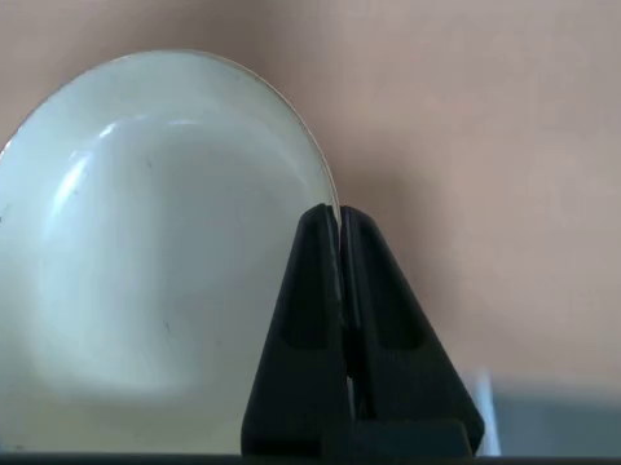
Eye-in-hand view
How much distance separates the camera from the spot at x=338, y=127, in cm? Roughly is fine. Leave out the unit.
18

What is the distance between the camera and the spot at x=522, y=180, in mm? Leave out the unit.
163

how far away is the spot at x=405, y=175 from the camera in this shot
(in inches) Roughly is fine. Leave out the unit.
7

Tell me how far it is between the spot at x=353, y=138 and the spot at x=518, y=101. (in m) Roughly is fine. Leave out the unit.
0.07

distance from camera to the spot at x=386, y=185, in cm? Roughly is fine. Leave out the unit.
17

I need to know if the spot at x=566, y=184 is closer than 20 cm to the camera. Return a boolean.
True

